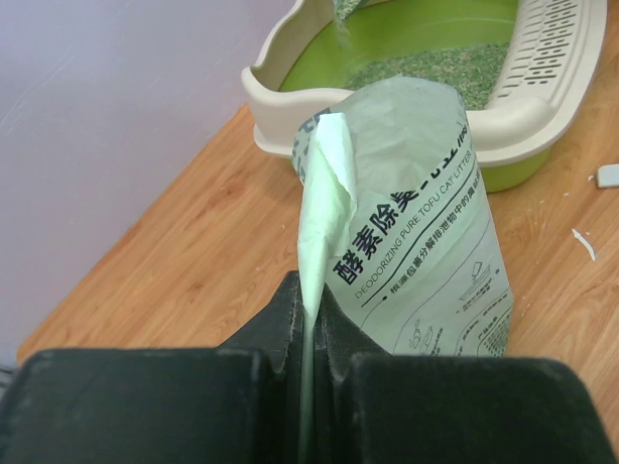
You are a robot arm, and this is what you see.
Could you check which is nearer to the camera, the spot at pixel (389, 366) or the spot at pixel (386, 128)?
The spot at pixel (389, 366) is in front.
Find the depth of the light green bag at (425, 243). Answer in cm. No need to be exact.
About 18 centimeters.
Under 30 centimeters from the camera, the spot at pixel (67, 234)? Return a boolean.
false
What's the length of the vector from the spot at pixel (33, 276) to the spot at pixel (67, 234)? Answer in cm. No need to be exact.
The distance is about 8 centimeters.
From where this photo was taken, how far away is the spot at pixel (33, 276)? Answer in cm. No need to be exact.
62 centimeters.
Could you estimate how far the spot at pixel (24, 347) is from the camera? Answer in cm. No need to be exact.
That's 64 centimeters.
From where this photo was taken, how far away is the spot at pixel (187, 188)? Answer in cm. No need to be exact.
Depth: 67 centimeters.
